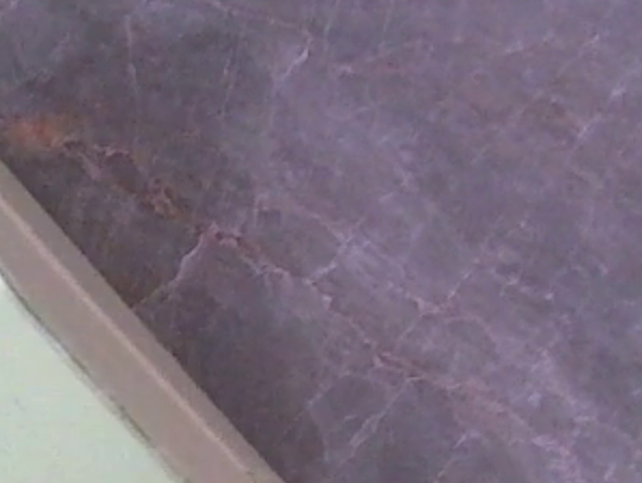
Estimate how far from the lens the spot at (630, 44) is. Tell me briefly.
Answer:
The spot at (630, 44) is at a depth of 24.2 centimetres.
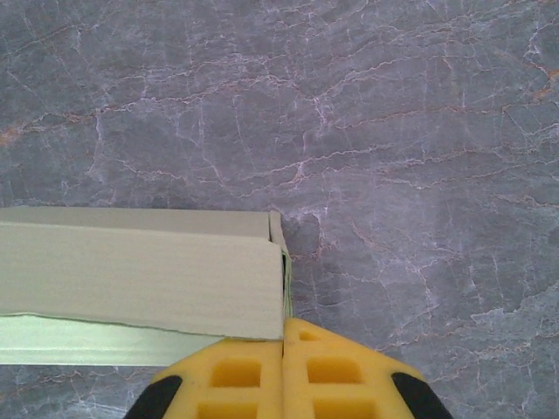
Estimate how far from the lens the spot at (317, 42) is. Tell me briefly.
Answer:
The spot at (317, 42) is at a depth of 22.5 centimetres.
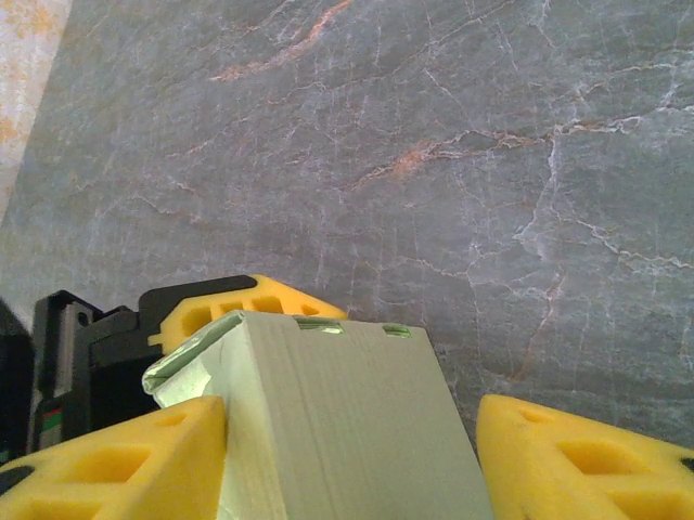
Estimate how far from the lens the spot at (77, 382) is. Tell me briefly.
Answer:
The spot at (77, 382) is at a depth of 12.6 centimetres.
